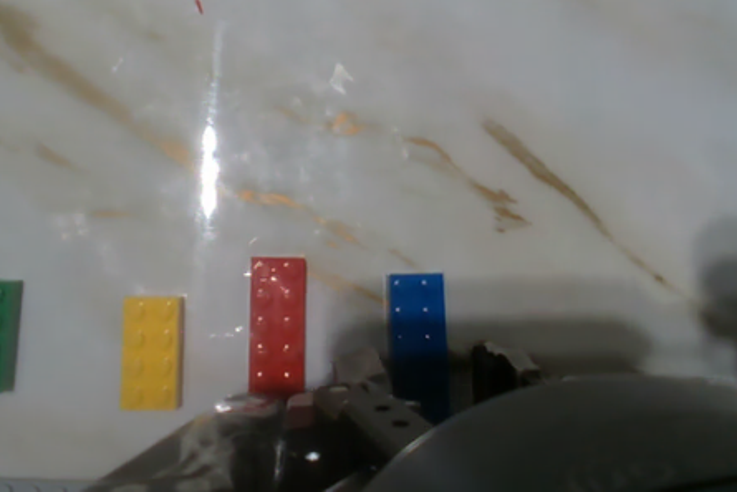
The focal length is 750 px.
If a laser pointer's dot moved from the blue brick located at (416,290) to the yellow block located at (151,312) on a screen displaying this picture, would it travel right or left?
(A) right (B) left

B

A robot computes the horizontal offset from the yellow block located at (151,312) to the blue brick located at (416,290) in image pixels, with x increasing rightward. Is that offset positive or negative?
(A) positive (B) negative

A

